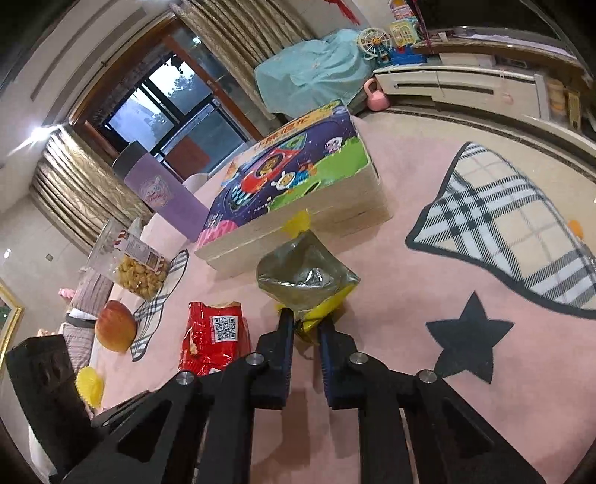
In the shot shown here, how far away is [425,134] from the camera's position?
944 millimetres

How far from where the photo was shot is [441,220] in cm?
12.3

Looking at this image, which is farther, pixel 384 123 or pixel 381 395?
pixel 384 123

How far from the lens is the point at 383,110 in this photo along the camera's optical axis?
52.69 inches

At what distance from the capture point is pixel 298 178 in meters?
0.169

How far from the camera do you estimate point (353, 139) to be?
6.29 inches

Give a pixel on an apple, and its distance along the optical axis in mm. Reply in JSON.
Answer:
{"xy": [116, 327], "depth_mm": 270}

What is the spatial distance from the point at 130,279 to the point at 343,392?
0.388 metres

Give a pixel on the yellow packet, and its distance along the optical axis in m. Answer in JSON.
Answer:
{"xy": [308, 275], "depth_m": 0.112}

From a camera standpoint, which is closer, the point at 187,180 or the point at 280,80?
the point at 280,80

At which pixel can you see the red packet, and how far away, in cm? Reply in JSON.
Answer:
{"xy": [213, 339], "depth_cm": 12.0}

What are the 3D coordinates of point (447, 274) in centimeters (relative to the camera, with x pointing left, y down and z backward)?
(-7.6, 1.0, -10.4)

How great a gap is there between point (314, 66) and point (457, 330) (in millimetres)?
1838

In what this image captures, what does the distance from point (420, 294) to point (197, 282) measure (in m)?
0.244

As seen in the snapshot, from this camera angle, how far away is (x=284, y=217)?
166 millimetres

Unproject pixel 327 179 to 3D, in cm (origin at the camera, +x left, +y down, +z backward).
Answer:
(-1.7, -5.1, -14.8)

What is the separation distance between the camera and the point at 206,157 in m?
3.178

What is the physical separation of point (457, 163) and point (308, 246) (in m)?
0.140

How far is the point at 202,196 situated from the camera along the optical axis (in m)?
0.498

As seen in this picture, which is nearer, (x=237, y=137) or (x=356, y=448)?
(x=356, y=448)
